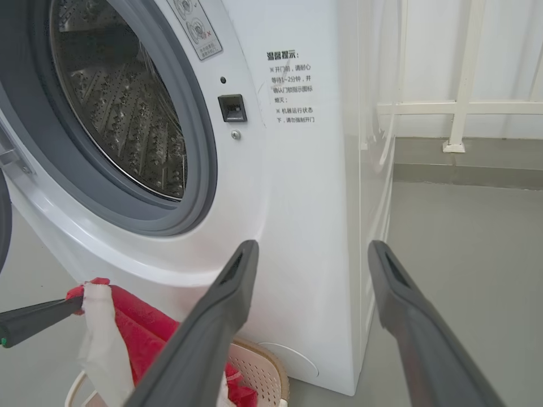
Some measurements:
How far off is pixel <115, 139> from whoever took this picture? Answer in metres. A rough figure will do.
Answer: I'd say 0.54 metres.
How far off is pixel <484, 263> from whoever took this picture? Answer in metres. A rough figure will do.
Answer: I'd say 0.57 metres.
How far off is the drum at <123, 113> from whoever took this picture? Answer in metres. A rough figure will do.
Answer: I'd say 0.57 metres.
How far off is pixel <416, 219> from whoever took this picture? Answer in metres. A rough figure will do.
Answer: I'd say 0.73 metres.
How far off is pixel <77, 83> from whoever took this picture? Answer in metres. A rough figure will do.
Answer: I'd say 0.47 metres.
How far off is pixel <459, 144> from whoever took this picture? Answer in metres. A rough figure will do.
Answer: I'd say 0.86 metres.
